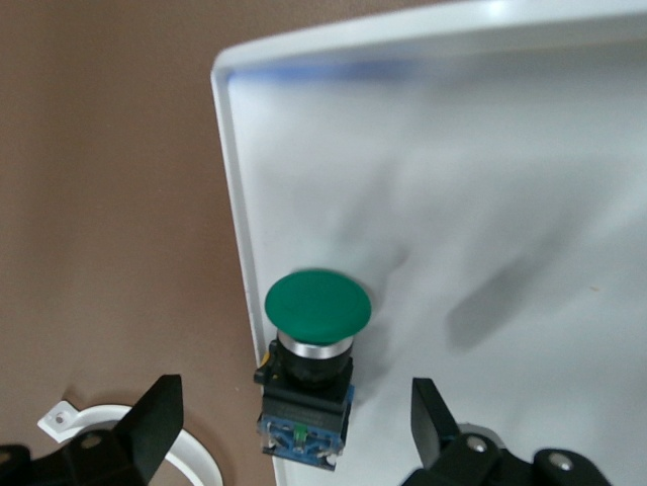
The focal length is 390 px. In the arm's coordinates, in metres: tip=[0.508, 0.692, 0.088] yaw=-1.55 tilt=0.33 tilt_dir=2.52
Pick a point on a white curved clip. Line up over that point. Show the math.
White curved clip: pixel (64, 420)
Going straight down, the gripper lands at: (300, 387)
Error right in the picture ≈ -0.239 m
Error up in the picture ≈ -0.150 m
Picture right, in the arm's axes = (cos(yaw), sin(yaw)) = (cos(-1.55), sin(-1.55)) = (0.021, -1.000)
Picture up, in the arm's axes = (-sin(yaw), cos(yaw)) = (1.000, 0.021)
Move = error right · picture right + error up · picture up = -0.239 · (0.021, -1.000) + (-0.150) · (1.000, 0.021) = (-0.155, 0.236) m
Goal = tip + move = (0.508, 0.692) + (-0.155, 0.236) = (0.353, 0.928) m
Length of the move = √((-0.155)² + 0.236²) = 0.282 m
Lined up before the move (within 0.02 m)? 0.282 ≥ 0.02, so no
